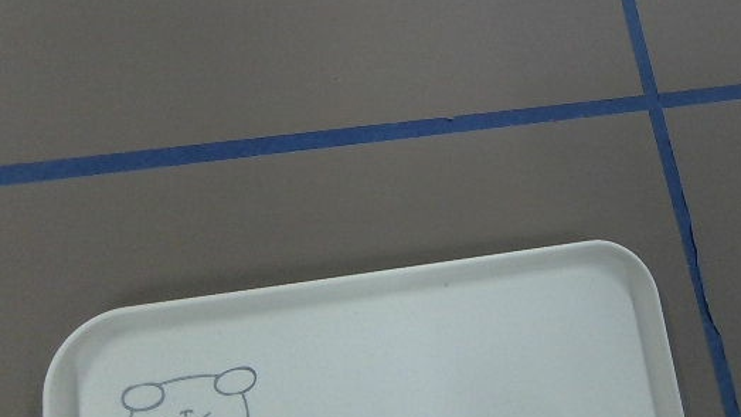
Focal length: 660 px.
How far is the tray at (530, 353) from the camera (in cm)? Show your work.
Real span ~ 30.8 cm
Opposite edges: (60, 350), (668, 350)
Span in pixels = 668 - 60 = 608 px
Distance from the camera = focal length * real span / span in pixels = 660 * 30.8 / 608 = 33.4 cm
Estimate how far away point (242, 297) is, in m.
0.325
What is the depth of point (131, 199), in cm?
33.1
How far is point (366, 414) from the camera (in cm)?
32.9
